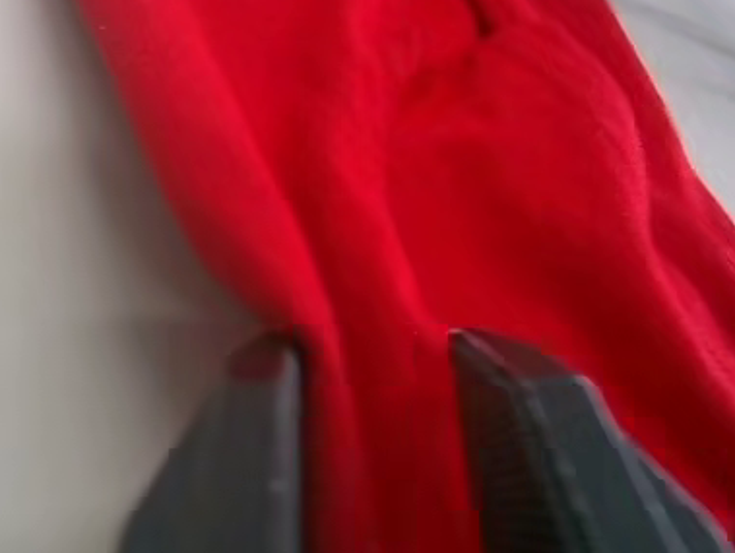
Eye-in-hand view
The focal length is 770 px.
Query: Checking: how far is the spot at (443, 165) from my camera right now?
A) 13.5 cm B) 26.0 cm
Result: A
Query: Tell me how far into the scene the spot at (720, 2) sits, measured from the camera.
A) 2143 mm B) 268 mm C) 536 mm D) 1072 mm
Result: B
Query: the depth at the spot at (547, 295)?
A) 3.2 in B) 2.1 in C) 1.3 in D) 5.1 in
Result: D
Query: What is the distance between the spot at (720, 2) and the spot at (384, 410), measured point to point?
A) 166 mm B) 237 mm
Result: B
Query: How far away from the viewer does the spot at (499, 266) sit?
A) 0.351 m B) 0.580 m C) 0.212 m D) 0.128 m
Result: D
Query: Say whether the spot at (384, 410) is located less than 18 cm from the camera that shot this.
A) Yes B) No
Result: A
